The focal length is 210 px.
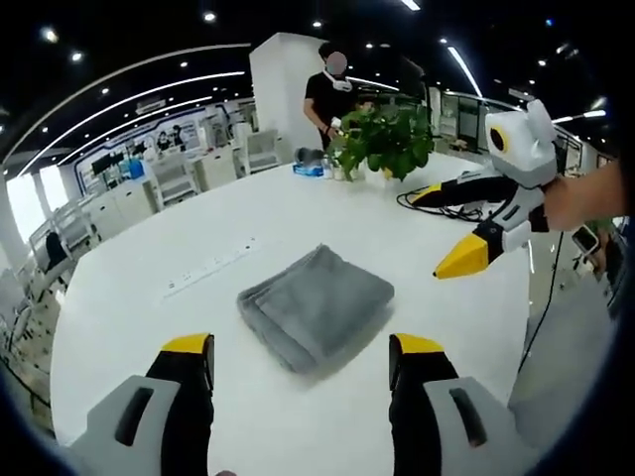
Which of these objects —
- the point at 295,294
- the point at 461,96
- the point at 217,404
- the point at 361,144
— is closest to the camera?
the point at 217,404

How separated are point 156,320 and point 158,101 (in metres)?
6.704

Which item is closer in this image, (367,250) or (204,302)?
(204,302)

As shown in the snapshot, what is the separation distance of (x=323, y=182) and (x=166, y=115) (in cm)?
626.3

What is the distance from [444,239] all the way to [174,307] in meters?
0.617

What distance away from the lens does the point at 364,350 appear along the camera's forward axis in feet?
0.833

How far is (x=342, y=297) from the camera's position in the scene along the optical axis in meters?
0.286

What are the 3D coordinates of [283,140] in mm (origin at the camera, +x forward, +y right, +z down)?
(2930, -426, -1544)

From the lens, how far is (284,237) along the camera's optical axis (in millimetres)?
506

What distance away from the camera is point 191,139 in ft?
15.764

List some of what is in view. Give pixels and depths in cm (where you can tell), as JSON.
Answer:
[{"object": "leafy plant", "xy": [382, 140], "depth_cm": 59.3}, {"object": "black cable", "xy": [453, 212]}, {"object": "person", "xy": [325, 95], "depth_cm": 130.3}, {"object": "white power strip", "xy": [210, 269], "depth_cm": 42.4}, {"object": "white table", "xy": [129, 307]}]

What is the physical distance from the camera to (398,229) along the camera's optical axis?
49.7 centimetres

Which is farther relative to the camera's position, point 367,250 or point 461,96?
point 461,96

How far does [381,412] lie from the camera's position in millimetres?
177

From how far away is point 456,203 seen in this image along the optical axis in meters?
0.213

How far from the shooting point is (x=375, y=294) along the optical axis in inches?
11.33

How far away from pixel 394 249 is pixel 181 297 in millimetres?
458

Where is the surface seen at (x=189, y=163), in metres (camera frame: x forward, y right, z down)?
(2.142, -1.499, -0.965)
